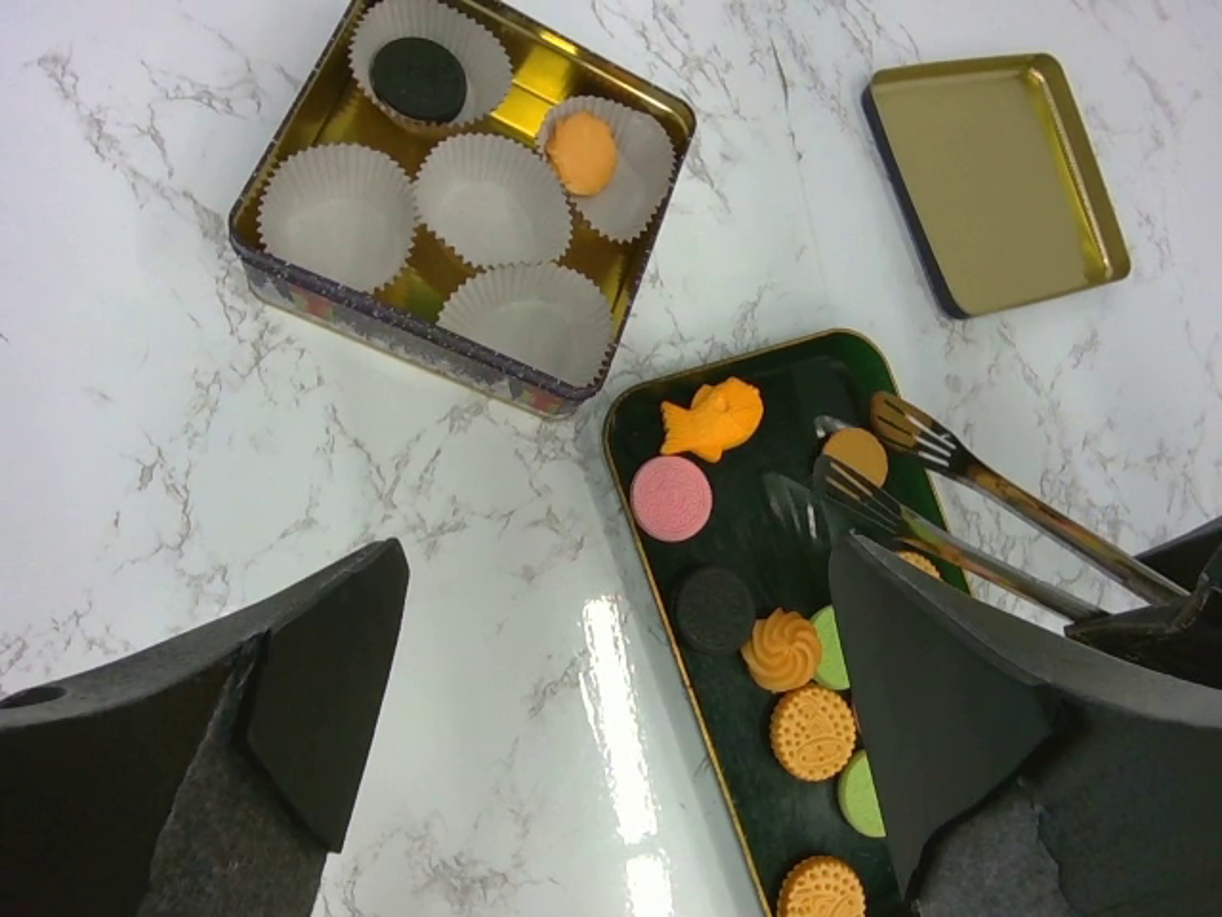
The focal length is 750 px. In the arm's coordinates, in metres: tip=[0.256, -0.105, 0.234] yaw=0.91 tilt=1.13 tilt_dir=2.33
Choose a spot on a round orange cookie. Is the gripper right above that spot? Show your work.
Round orange cookie: pixel (812, 717)
Where the gripper would land: (476, 602)
Gap right in the image ≈ 0.173 m
Gap up in the image ≈ -0.056 m
Image right, in the arm's axes = (cos(yaw), sin(yaw)) = (cos(0.91), sin(0.91)) = (0.614, 0.790)
Image up, in the arm's axes = (-sin(yaw), cos(yaw)) = (-0.790, 0.614)
Move = gap right * image right + gap up * image up = 0.173 * (0.614, 0.790) + (-0.056) * (-0.790, 0.614) = (0.150, 0.102) m
Target = tip + move = (0.256, -0.105) + (0.150, 0.102) = (0.406, -0.003) m
Distance to move = sqrt(0.150^2 + 0.102^2) = 0.181 m
Lined up (within 0.02 m)? 0.181 >= 0.02, so no
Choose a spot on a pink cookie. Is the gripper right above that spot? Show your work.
Pink cookie: pixel (673, 495)
Where the gripper would land: (476, 602)
Gap right in the image ≈ 0.096 m
Gap up in the image ≈ 0.056 m
Image right, in the arm's axes = (cos(yaw), sin(yaw)) = (cos(0.91), sin(0.91)) = (0.614, 0.790)
Image up, in the arm's axes = (-sin(yaw), cos(yaw)) = (-0.790, 0.614)
Move = gap right * image right + gap up * image up = 0.096 * (0.614, 0.790) + 0.056 * (-0.790, 0.614) = (0.015, 0.110) m
Target = tip + move = (0.256, -0.105) + (0.015, 0.110) = (0.271, 0.005) m
Distance to move = sqrt(0.015^2 + 0.110^2) = 0.111 m
Lined up (within 0.02 m)? 0.111 >= 0.02, so no
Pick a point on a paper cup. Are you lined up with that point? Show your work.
Paper cup: pixel (337, 211)
Where the gripper would land: (476, 602)
Gap right in the image ≈ -0.075 m
Gap up in the image ≈ 0.172 m
Image right, in the arm's axes = (cos(yaw), sin(yaw)) = (cos(0.91), sin(0.91)) = (0.614, 0.790)
Image up, in the arm's axes = (-sin(yaw), cos(yaw)) = (-0.790, 0.614)
Move = gap right * image right + gap up * image up = -0.075 * (0.614, 0.790) + 0.172 * (-0.790, 0.614) = (-0.182, 0.046) m
Target = tip + move = (0.256, -0.105) + (-0.182, 0.046) = (0.074, -0.059) m
Distance to move = sqrt((-0.182)^2 + 0.046^2) = 0.188 m
Lined up (within 0.02 m)? 0.188 >= 0.02, so no
